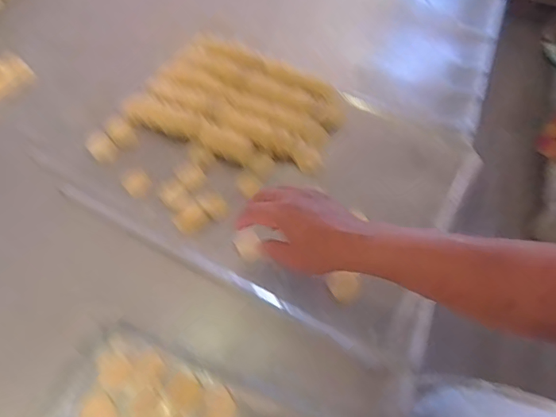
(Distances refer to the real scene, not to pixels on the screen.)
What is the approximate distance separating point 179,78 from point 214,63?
2.09 inches

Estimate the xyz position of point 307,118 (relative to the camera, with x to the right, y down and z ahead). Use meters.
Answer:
(0.040, -0.121, 0.637)

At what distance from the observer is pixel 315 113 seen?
25.19 inches

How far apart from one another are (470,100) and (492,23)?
6.15 inches

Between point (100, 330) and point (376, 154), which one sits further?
point (376, 154)

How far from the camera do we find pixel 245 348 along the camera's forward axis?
0.505 meters

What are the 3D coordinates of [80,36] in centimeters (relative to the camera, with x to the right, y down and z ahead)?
(-30.3, -26.4, 73.3)

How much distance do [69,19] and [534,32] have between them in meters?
1.500

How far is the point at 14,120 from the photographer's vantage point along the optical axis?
63.5cm

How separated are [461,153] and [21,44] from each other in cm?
65.8

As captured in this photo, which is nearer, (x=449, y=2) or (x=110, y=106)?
(x=110, y=106)

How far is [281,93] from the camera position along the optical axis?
2.144 feet

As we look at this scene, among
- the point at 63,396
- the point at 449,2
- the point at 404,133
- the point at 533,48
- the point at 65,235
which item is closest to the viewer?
the point at 63,396

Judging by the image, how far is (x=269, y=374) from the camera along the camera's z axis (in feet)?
1.607

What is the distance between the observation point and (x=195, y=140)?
0.631m

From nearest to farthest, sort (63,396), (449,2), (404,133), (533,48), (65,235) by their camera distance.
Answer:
(63,396), (65,235), (404,133), (449,2), (533,48)

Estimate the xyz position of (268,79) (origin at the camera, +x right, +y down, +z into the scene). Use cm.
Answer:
(-1.2, -18.0, 66.4)

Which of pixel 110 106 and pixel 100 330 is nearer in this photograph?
pixel 100 330

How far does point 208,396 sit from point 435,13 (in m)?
0.706

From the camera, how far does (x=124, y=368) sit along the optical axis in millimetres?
470

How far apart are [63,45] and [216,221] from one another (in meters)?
0.388

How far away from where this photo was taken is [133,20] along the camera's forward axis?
73.4 centimetres

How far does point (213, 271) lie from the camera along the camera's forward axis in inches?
21.81
